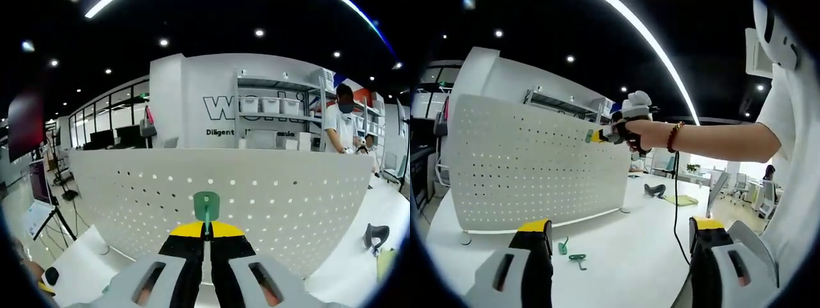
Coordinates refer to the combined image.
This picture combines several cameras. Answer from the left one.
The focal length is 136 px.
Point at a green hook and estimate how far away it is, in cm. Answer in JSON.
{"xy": [206, 206], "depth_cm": 12.2}
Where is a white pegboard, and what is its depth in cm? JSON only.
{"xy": [269, 206], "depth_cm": 15.1}
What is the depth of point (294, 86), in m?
1.72
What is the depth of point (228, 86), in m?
2.25
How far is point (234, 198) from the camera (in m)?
0.16
